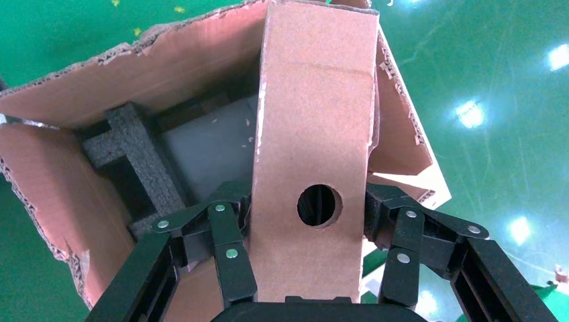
(1) Please determine whether pixel 211,29 is closer to the camera than pixel 101,31.
Solution: yes
(2) Please determine whether pixel 519,220 is closer to the camera than pixel 107,45.
Solution: no
(3) Please determine whether pixel 516,141 is closer to the camera than pixel 226,124.
Solution: no
(4) Pixel 180,125 is how far from the camera, in m?
Solution: 0.545
(5) How far is pixel 180,125 to pixel 211,29, in m?
Solution: 0.252
